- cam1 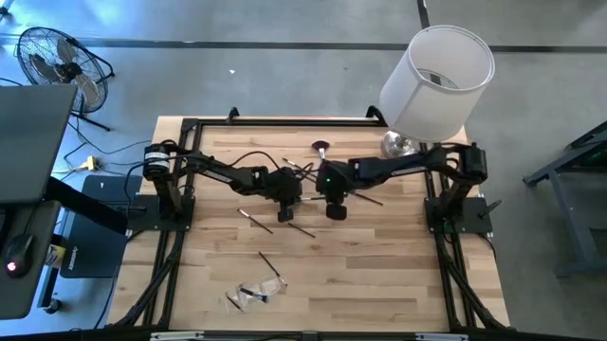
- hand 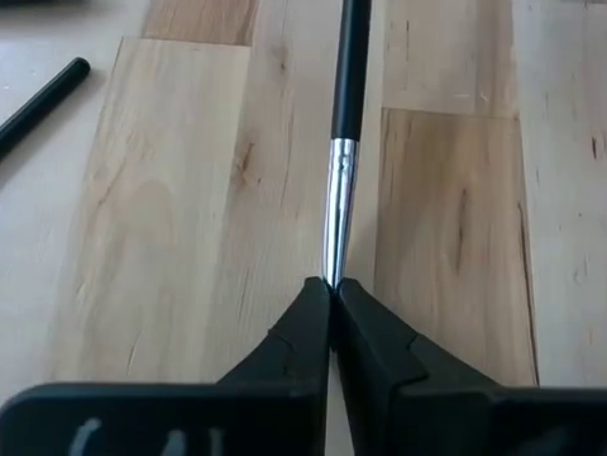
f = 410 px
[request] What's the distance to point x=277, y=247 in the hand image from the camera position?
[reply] ~100 millimeters.
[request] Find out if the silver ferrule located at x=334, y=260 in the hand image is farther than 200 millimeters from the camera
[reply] No.
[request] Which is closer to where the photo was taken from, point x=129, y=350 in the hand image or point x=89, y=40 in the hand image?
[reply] Point x=129, y=350 in the hand image.
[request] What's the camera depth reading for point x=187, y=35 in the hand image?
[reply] ~115 millimeters.
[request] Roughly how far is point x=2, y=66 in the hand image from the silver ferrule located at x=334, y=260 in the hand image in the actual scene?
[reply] ~106 millimeters.
